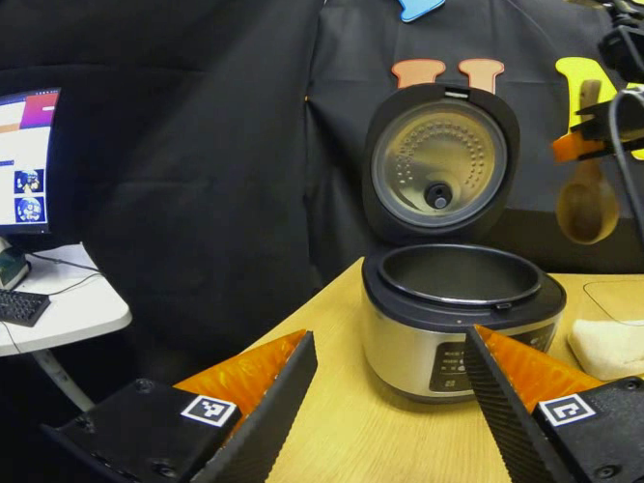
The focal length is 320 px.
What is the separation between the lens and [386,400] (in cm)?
29.6

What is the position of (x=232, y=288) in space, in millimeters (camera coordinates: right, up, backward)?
(-272, -161, -883)

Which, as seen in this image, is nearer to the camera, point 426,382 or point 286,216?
point 426,382

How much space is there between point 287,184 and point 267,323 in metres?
0.50

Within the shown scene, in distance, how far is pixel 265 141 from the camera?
0.84 metres

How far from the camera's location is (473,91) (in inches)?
11.52

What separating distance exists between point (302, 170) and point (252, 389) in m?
0.87

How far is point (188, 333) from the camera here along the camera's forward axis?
2.731 ft

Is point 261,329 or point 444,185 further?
point 261,329

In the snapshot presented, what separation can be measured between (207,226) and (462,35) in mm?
943

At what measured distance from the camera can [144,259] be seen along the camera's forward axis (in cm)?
74.0

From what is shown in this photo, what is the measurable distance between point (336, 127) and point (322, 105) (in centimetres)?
9.8

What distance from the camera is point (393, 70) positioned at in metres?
0.74

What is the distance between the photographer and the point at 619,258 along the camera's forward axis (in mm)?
494

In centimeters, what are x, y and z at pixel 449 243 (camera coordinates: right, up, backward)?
(17.4, -0.6, -39.5)

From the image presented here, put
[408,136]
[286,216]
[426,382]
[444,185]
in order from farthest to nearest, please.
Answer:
[286,216] → [444,185] → [408,136] → [426,382]

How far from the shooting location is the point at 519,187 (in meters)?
0.60
